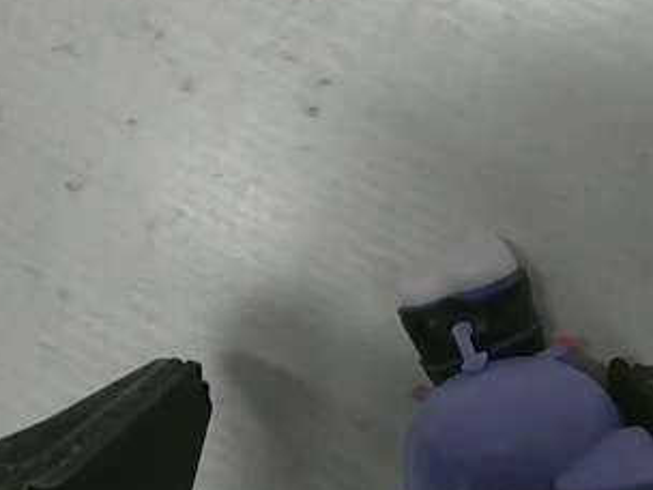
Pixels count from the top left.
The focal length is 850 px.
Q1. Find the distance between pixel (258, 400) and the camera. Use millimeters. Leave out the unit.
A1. 167

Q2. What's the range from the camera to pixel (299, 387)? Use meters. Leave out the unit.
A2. 0.164

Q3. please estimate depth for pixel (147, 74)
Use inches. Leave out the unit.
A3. 6.3

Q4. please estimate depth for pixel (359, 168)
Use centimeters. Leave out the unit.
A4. 15.3

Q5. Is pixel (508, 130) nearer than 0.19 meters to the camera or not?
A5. Yes

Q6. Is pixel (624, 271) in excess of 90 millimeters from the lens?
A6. Yes

